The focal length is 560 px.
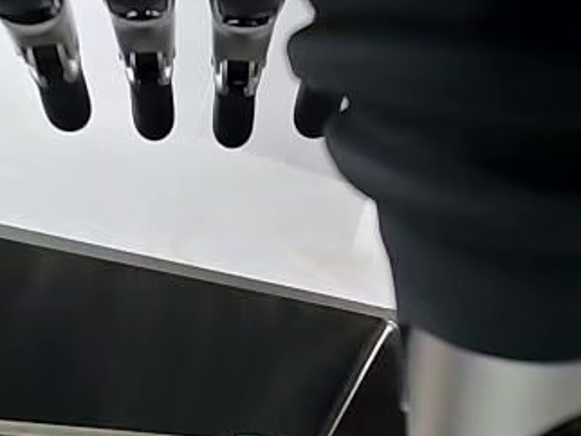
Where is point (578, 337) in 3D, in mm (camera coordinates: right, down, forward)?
(31, 13, 64)

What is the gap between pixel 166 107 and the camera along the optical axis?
7.28 inches

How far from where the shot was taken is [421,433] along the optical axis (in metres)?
0.079

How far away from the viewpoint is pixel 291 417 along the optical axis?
476 millimetres

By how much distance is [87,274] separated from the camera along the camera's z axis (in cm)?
37.4

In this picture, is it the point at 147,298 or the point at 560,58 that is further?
the point at 147,298

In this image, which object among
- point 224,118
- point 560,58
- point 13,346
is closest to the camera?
point 560,58

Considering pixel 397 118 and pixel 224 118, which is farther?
pixel 224 118

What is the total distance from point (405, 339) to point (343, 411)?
431 millimetres

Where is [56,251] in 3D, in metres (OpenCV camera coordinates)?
(-0.156, 0.022, 0.362)

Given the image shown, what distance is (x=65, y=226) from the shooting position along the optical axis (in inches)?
17.78

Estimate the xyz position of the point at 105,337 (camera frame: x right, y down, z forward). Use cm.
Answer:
(-13.2, 8.6, 38.8)

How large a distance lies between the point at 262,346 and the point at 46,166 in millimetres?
313

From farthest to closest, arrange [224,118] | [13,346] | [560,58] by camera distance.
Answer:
1. [13,346]
2. [224,118]
3. [560,58]

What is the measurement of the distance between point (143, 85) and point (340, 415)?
39.0 cm

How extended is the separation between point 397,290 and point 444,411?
0.058ft

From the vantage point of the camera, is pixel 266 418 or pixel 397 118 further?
pixel 266 418

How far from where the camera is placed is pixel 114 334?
0.390 meters

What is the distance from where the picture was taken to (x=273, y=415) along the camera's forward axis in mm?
468

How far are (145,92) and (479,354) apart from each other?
0.134 meters

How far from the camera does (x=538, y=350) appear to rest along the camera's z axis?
6.5 centimetres

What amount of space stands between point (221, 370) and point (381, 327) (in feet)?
0.472

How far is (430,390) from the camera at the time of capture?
0.074 metres
